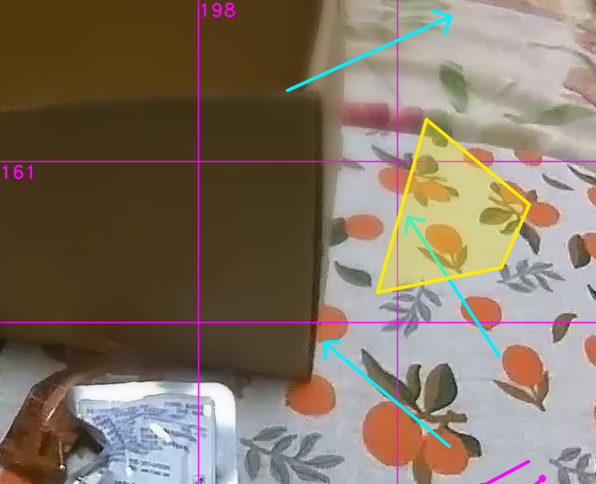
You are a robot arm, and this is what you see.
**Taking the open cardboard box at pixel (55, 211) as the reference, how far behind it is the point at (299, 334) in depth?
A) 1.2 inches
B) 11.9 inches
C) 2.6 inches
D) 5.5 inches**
A)

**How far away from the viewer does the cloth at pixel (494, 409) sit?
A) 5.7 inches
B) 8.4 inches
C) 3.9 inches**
B)

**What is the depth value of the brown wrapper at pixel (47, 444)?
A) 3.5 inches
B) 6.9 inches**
B)

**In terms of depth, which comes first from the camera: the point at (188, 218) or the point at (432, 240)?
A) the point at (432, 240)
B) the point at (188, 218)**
B)

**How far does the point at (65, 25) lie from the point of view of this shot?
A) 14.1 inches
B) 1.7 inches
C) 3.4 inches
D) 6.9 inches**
A)

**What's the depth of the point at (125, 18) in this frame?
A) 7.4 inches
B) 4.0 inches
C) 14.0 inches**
C)

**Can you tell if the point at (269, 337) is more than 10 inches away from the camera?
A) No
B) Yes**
A)

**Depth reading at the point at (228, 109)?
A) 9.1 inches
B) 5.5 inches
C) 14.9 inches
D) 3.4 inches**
B)

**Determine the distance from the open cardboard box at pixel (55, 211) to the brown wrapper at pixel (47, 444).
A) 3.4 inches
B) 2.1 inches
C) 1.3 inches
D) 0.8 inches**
A)

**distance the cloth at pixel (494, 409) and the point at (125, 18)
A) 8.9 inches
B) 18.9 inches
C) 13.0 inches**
C)

